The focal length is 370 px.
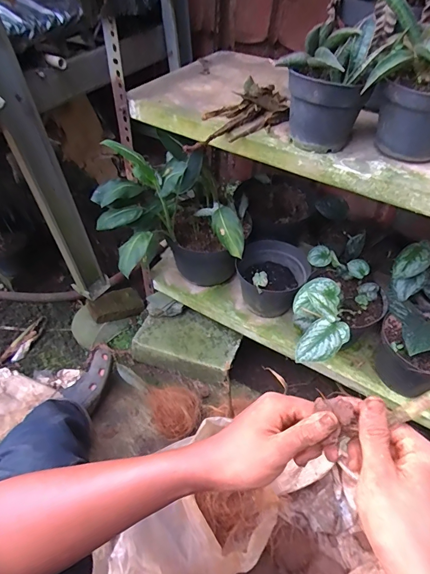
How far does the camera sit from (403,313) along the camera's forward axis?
0.757 m

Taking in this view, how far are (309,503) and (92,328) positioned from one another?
71.4 cm

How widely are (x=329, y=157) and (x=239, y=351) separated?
526mm

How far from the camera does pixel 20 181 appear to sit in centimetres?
142.4

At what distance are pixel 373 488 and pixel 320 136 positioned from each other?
441mm

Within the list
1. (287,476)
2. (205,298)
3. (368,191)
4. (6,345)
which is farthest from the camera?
(6,345)

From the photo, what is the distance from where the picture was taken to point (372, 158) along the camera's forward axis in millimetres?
539

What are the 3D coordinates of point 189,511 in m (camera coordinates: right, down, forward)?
(-0.037, 0.323, 0.527)

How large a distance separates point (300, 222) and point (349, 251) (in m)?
0.184

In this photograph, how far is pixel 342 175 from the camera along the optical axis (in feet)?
1.732

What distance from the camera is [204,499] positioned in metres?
0.548

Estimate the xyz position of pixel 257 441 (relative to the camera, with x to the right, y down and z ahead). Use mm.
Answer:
(38, 138, 327)

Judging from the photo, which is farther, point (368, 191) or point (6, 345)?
point (6, 345)

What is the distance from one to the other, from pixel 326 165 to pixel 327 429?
1.234ft

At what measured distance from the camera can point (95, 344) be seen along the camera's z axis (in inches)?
40.79

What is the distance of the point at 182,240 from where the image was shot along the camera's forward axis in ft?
2.973

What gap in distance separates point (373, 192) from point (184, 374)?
0.625 m

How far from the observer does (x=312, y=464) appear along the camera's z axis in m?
0.738

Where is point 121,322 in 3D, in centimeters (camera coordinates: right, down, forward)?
(-27.3, 10.3, 107.1)

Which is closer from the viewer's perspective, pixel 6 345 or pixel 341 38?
pixel 341 38

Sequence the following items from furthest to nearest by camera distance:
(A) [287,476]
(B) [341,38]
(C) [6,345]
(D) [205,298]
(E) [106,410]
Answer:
(C) [6,345] > (D) [205,298] > (E) [106,410] > (A) [287,476] > (B) [341,38]

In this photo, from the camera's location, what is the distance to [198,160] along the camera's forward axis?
0.715 m

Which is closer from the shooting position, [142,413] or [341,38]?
[341,38]
